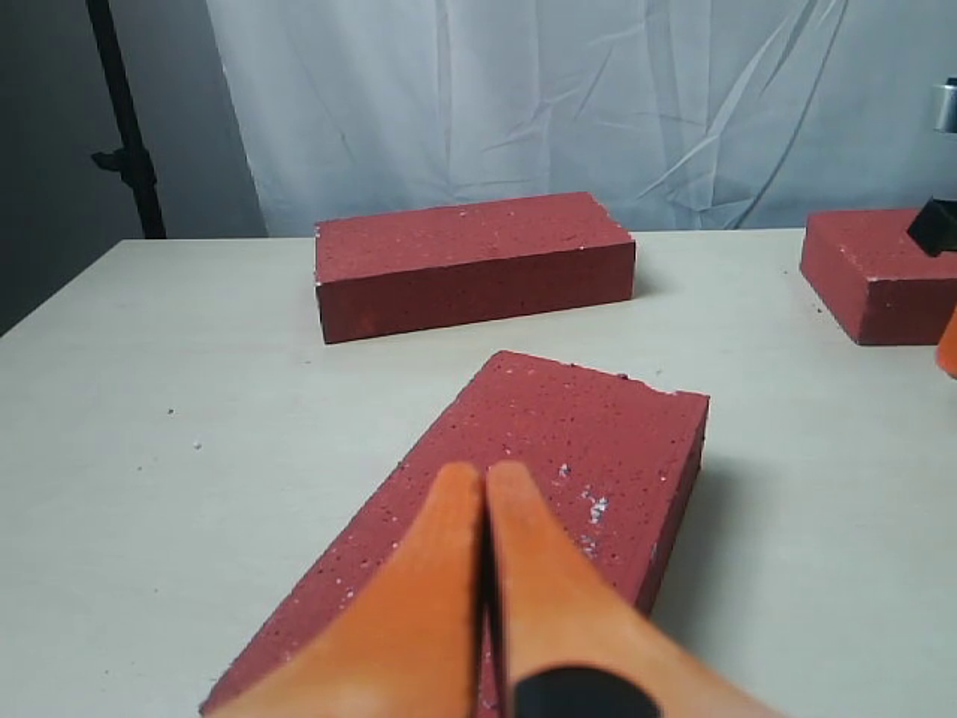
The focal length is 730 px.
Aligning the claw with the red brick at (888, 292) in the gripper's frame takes 26.4 centimetres to the right and 7.6 centimetres down.
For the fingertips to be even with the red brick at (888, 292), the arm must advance 35.5 centimetres.
